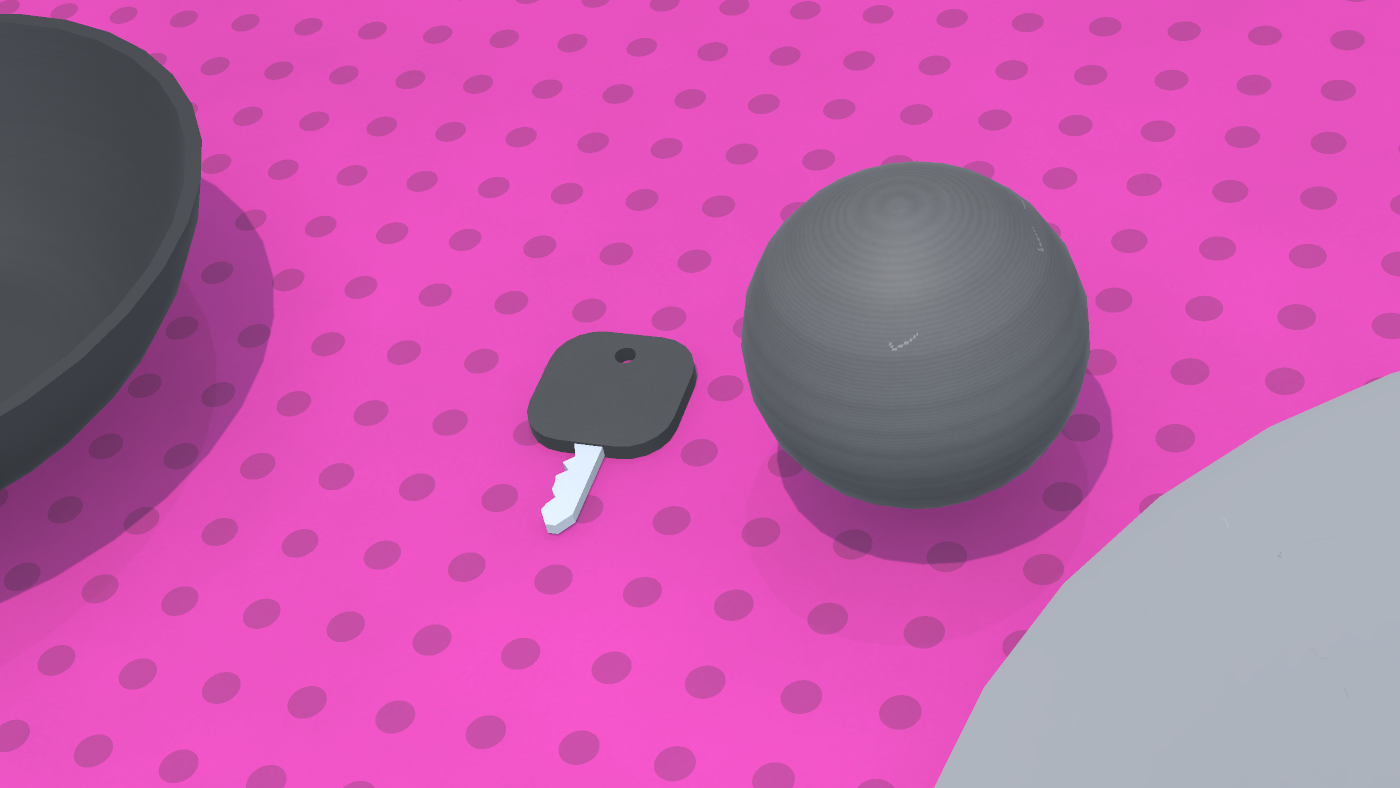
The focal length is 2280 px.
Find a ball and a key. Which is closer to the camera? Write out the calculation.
Ball: pixel (915, 335), depth ≈ 34.5 cm
Key: pixel (606, 408), depth ≈ 40.9 cm
Comparison: 34.5 < 40.9
Closer: ball
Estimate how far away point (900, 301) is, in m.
0.346
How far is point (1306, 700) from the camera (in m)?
0.333
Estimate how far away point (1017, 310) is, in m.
0.349
